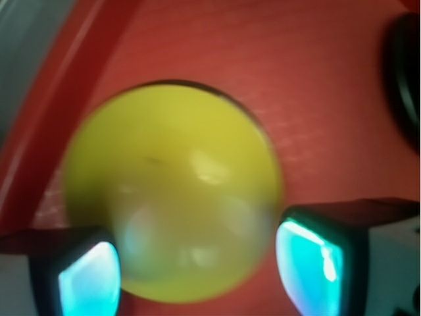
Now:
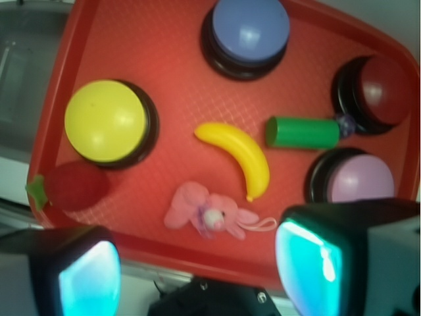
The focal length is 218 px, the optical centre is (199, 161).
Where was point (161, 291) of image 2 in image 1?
out of view
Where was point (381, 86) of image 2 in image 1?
out of view
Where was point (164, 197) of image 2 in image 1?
out of view
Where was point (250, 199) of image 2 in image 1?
out of view
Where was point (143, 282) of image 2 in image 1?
out of view
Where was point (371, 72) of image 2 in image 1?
out of view
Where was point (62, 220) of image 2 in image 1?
out of view
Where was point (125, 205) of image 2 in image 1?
out of view
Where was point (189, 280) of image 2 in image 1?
out of view
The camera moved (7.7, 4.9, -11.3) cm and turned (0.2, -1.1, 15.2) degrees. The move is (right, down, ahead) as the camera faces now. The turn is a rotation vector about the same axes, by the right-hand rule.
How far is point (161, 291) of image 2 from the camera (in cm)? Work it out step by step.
Same point in image 1: out of view, so can't triangulate
Estimated depth ≈ 22.5 cm
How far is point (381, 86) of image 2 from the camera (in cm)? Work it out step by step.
Same point in image 1: out of view, so can't triangulate
Estimated depth ≈ 19.0 cm
